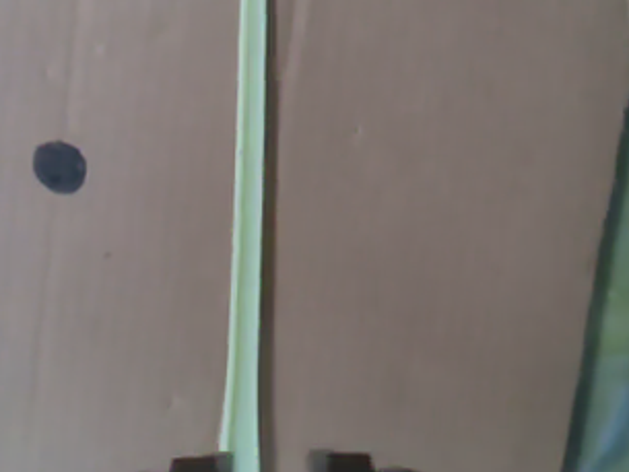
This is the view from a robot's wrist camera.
Question: What's the depth of the point at [306, 73] in this frame?
Answer: approx. 394 mm

Question: Estimate the camera's range to the point at [91, 382].
Answer: approx. 414 mm

Question: How far apart, point to point, are the point at [524, 52] and the point at [201, 225]?
Answer: approx. 158 mm

Question: Find the depth of the point at [213, 417].
Answer: approx. 419 mm

Question: Length of the straight line joining the point at [539, 382] and the point at [141, 339]?
Answer: approx. 179 mm

Question: How far from the camera would you say the point at [524, 52] is?
Answer: approx. 399 mm

